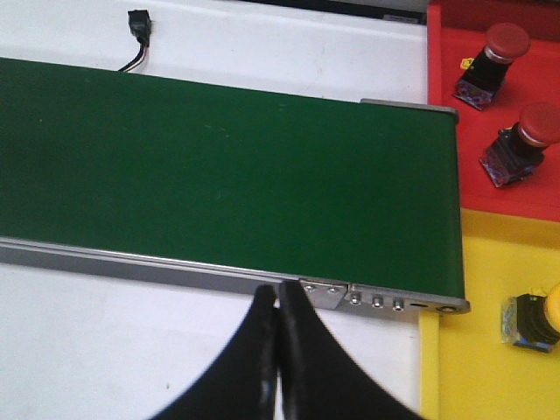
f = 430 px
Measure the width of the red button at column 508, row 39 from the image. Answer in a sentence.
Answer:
The real-world width of the red button at column 508, row 39 is close to 3.5 cm.
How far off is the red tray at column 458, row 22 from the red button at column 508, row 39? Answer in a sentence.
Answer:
The segment joining the red button at column 508, row 39 and the red tray at column 458, row 22 has a length of 11.5 cm.
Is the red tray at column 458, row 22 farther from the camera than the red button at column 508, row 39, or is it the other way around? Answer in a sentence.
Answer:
Between the red tray at column 458, row 22 and the red button at column 508, row 39, the one lying at greater depth is the red tray.
